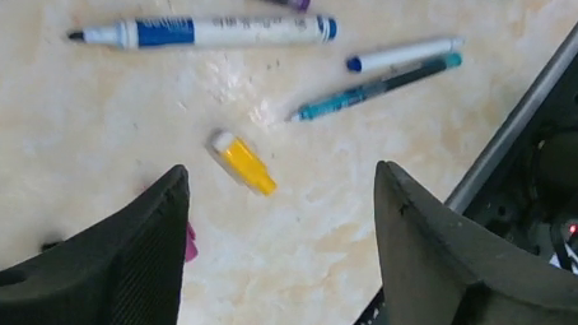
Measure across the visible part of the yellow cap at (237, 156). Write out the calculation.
Actual size ≈ 4.3 cm
Edge pixels: (216, 135), (272, 192)
Size in the image = sqrt((272 - 216)^2 + (192 - 135)^2) = 80 px
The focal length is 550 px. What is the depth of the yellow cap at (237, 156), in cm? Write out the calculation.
Depth = focal length * actual size / size in the image = 550 * 4.3 / 80 = 29.6 cm
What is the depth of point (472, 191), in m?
0.354
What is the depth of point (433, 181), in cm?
34.6
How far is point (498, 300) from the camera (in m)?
0.068
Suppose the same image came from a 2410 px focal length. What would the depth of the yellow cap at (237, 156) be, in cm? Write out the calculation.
Depth = focal length * actual size / size in the image = 2410 * 4.3 / 80 = 129.5 cm
